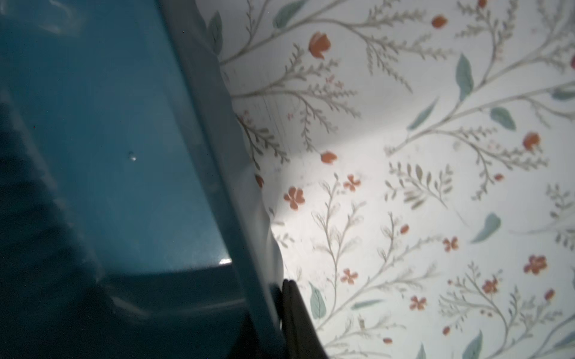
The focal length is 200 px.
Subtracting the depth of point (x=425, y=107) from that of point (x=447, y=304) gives 0.026 m.
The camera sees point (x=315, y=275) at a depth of 0.173 m.
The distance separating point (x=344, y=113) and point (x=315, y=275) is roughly 0.126 m.
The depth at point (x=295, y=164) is 0.157 m.
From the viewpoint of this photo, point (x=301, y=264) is 0.171 m away.
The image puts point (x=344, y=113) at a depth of 0.148 m.
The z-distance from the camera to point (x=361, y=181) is 0.156 m.
